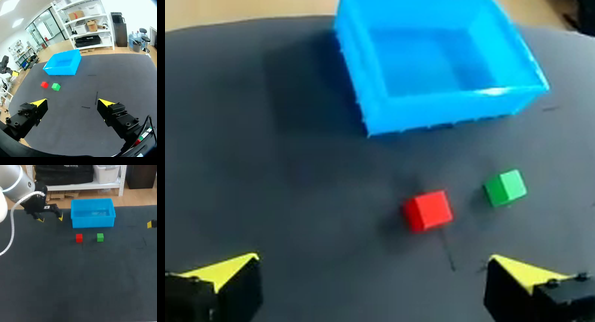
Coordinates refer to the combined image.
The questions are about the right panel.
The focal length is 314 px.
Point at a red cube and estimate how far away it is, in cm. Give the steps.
Pixel: (426, 212)
Edge pixels: (405, 219), (449, 204)
Span in pixels = sqrt((449 - 405)**2 + (219 - 204)**2) = 46 px
Real span ~ 4.3 cm
Depth = focal length * real span / span in pixels = 314 * 4.3 / 46 = 29.4 cm
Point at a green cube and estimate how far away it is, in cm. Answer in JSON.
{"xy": [506, 185], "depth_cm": 30.6}
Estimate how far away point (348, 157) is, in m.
0.31
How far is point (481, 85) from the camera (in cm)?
39.8
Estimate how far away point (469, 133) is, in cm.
35.9
